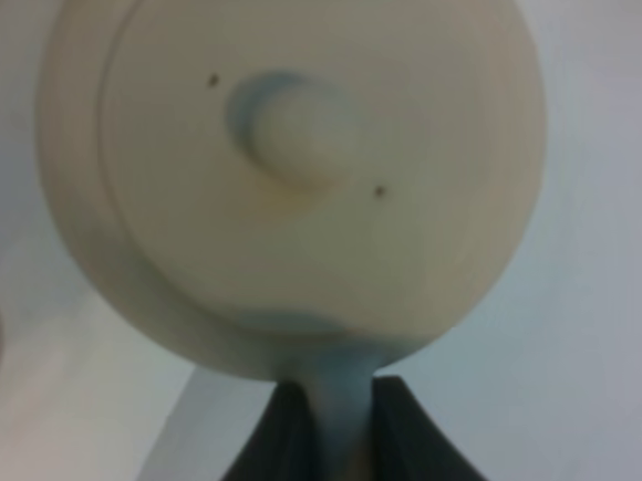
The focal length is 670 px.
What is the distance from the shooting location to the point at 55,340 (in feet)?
0.750

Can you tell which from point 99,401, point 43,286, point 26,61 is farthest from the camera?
point 99,401

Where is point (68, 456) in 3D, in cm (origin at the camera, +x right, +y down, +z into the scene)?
(-10.1, 8.6, 27.0)

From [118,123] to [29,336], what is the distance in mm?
94

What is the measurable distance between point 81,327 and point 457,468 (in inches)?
7.18

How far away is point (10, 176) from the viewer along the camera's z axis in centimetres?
17.9

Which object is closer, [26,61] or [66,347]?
[26,61]

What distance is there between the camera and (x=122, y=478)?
323 millimetres

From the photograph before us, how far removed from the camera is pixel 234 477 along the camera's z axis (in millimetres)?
86

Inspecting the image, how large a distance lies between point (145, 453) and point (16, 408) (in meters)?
0.115

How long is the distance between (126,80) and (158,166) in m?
0.022

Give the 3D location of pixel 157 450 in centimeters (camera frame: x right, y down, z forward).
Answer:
(-8.2, 10.6, 34.0)

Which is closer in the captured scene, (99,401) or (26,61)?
(26,61)

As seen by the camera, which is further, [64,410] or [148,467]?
[148,467]

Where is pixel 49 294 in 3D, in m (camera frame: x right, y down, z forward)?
(-0.086, 0.017, 0.215)

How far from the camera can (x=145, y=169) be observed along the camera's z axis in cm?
15.9

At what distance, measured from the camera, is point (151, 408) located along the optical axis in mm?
313

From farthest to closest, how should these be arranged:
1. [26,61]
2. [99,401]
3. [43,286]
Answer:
1. [99,401]
2. [43,286]
3. [26,61]

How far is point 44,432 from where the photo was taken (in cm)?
24.9

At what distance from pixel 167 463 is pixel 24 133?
22.9cm

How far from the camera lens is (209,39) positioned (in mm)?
158

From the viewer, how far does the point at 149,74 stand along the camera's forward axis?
0.158 meters

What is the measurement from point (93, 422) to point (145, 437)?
5.3 centimetres
